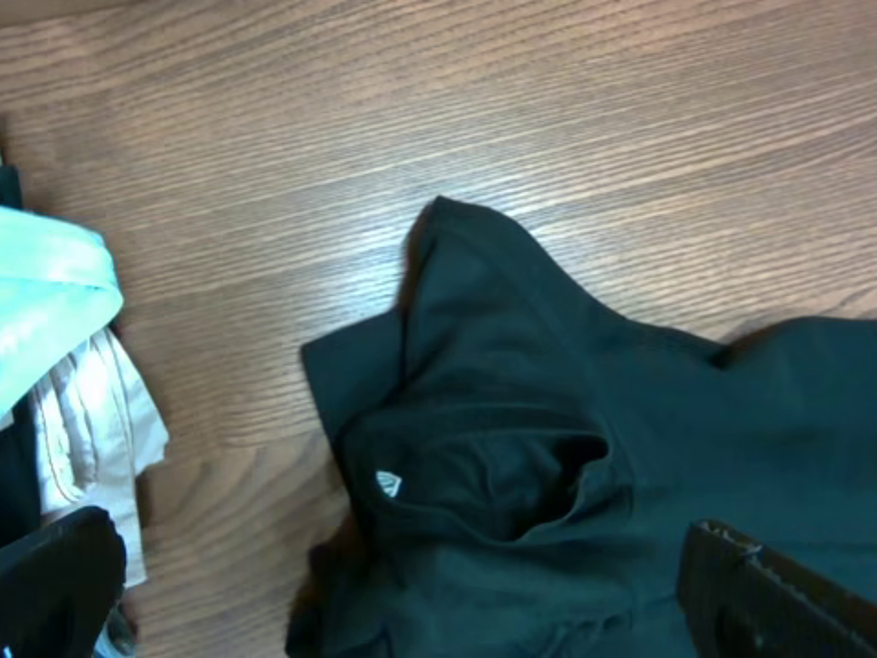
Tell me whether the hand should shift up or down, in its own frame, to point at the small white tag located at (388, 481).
down
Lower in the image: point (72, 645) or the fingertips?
point (72, 645)
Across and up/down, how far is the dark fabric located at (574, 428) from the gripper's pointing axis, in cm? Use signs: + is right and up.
9.1, -11.1
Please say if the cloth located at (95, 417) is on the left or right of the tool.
left
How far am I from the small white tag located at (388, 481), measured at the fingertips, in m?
0.209
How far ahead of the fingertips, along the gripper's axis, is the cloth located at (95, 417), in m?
0.173
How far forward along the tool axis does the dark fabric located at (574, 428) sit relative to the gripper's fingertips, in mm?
186
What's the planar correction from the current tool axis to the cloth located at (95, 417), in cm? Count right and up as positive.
-15.1, -9.6
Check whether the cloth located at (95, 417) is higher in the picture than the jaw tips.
yes
